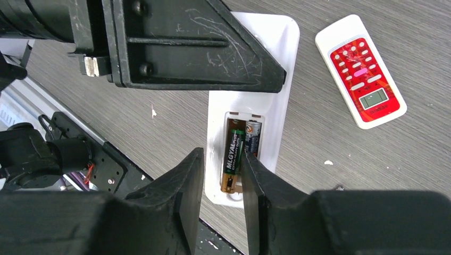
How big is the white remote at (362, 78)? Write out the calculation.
Real span ≈ 13.2 cm
Endpoints: (334, 23), (385, 122)
Span in pixels = sqrt((385 - 334)^2 + (122 - 23)^2) = 111 px
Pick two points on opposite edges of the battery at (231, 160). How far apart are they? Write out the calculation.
Real span ≈ 4.3 cm
Endpoints: (227, 192), (237, 129)
Span in pixels = sqrt((237 - 227)^2 + (192 - 129)^2) = 64 px
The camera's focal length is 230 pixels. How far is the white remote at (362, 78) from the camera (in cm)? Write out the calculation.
Distance from the camera = focal length * real span / span in pixels = 230 * 13.2 / 111 = 27.4 cm
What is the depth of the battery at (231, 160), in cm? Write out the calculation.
Distance from the camera = focal length * real span / span in pixels = 230 * 4.3 / 64 = 15.5 cm
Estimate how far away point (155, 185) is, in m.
0.087
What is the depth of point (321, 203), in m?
0.035
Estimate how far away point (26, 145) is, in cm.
32.4
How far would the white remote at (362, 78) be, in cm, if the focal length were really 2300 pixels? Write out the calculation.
Distance from the camera = focal length * real span / span in pixels = 2300 * 13.2 / 111 = 273.5 cm
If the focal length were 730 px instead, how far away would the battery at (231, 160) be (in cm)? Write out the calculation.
Distance from the camera = focal length * real span / span in pixels = 730 * 4.3 / 64 = 49.0 cm
